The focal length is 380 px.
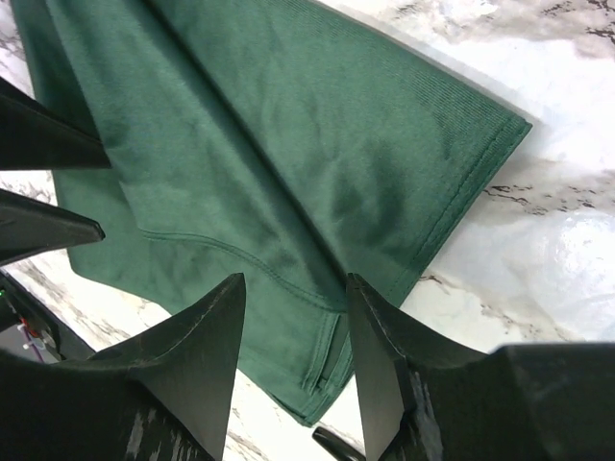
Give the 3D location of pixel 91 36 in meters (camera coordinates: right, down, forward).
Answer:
(-0.102, -0.092, 0.174)

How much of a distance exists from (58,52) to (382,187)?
0.196 m

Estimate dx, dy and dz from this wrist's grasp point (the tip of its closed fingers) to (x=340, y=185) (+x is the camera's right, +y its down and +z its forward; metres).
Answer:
(0.019, -0.039, 0.012)

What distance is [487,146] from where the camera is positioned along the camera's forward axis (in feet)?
0.396

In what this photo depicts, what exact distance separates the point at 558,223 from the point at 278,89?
0.379 ft

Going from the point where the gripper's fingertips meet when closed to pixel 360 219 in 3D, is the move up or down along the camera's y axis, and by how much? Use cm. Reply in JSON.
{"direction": "up", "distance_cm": 2.5}

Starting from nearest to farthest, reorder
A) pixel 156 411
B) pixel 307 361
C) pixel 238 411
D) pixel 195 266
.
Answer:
pixel 156 411 < pixel 307 361 < pixel 195 266 < pixel 238 411

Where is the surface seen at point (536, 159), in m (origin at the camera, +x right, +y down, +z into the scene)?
(0.072, -0.023, 0.119)

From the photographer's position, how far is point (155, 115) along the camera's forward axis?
18.8cm

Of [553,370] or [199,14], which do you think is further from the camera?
[199,14]

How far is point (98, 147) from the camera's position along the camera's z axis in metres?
0.212

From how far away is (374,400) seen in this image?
90 mm

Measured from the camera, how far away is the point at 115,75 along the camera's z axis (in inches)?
7.17

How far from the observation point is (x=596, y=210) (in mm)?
117

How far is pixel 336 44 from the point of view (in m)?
0.134

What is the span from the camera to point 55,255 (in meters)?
0.388

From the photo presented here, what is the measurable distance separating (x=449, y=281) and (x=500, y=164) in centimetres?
5.6

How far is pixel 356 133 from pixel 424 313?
8.5 centimetres

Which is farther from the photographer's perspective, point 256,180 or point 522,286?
point 256,180

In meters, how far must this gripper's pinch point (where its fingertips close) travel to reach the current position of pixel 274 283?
0.064

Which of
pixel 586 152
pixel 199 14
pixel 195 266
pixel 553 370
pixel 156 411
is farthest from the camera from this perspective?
pixel 195 266

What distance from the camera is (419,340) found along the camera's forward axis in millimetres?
82

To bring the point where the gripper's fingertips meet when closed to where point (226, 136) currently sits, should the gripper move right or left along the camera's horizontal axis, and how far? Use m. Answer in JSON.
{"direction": "left", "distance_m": 0.032}

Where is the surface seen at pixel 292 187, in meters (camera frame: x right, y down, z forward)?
(-0.008, -0.021, 0.175)

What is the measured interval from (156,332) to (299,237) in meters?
0.092

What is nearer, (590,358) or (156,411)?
(590,358)

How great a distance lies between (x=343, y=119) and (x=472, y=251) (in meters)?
0.071
